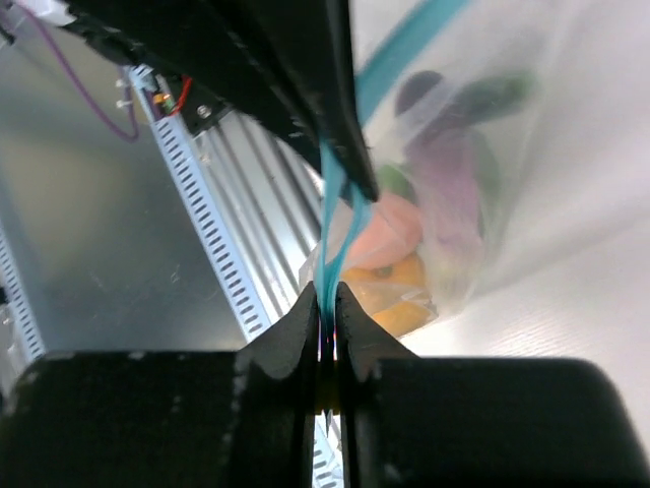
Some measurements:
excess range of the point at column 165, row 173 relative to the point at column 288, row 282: 3 in.
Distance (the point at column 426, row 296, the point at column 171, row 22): 14 in.
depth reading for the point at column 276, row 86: 4 in.
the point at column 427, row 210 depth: 15 in.
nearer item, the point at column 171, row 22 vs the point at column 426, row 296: The point at column 171, row 22.
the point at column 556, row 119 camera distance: 13 in.
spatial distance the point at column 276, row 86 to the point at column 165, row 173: 18 in.
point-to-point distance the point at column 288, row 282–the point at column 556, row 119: 12 in.
